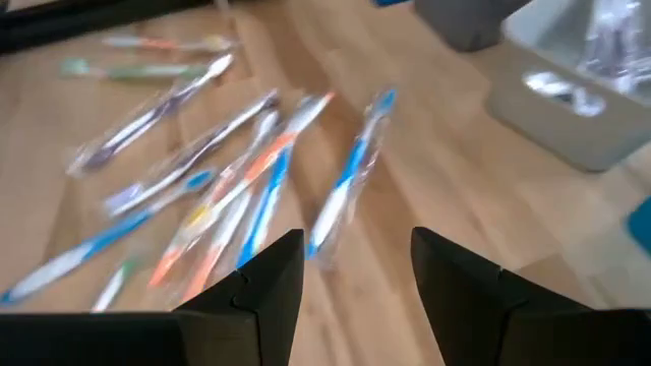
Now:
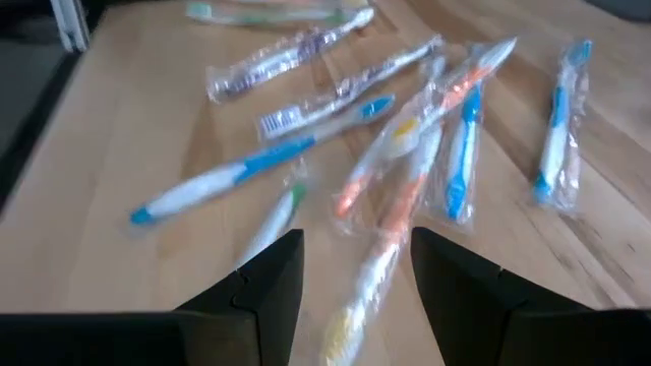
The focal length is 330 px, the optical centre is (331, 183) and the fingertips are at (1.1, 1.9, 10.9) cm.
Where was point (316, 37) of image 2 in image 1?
[171, 96]
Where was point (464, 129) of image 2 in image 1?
[265, 196]
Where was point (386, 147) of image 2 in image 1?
[183, 232]
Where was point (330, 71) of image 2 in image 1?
[182, 132]
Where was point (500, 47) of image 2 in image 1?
[309, 108]
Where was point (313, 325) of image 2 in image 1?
out of view
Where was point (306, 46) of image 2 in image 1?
[162, 107]
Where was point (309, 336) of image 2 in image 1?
out of view
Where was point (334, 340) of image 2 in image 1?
out of view
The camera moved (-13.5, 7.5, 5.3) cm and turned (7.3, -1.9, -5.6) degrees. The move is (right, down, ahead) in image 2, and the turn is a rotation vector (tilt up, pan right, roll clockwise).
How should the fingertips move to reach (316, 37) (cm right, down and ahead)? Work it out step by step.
Same point in image 1: (171, 96)
Lens distortion: small
Corrected for the turn = (171, 96) rotated by (-7.3, 1.9, 5.6) degrees = (195, 127)
Parallax in x = 195 − 316 = -121 px
Pixels from centre = 195 − 331 = -136 px
Depth = (focal length × move right − pixels from centre × move ahead) / parallax = (330 × (-13.5) − (-136) × 5.3) / (-121) = (-4455 − (-720.8)) / (-121) = -3734.2 / (-121) = 30.9 cm
Right of the camera = (x − centre x) × depth / focal length = (316 − 331) × 30.9 / 330 = -1.4 cm
Down from the camera = (y − centre y) × depth / focal length = (37 − 183) × 30.9 / 330 = -13.7 cm
Offset = (right, down, depth) − fingertips = (-1.4, -13.7, 30.9) − (1.1, 1.9, 10.9) = (-2.5, -15.6, 20.0) cm
Between the fingers? no
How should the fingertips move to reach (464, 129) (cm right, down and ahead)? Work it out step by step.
Same point in image 1: (265, 196)
Lens distortion: small
Corrected for the turn = (265, 196) rotated by (-7.3, 1.9, 5.6) degrees = (273, 232)
Parallax in x = 273 − 464 = -191 px
Pixels from centre = 273 − 331 = -58 px
Depth = (focal length × move right − pixels from centre × move ahead) / parallax = (330 × (-13.5) − (-58) × 5.3) / (-191) = (-4455 − (-307.4)) / (-191) = -4147.6 / (-191) = 21.7 cm
Right of the camera = (x − centre x) × depth / focal length = (464 − 331) × 21.7 / 330 = 8.7 cm
Down from the camera = (y − centre y) × depth / focal length = (129 − 183) × 21.7 / 330 = -3.6 cm
Offset = (right, down, depth) − fingertips = (8.7, -3.6, 21.7) − (1.1, 1.9, 10.9) = (7.6, -5.5, 10.8) cm
Between the fingers? no
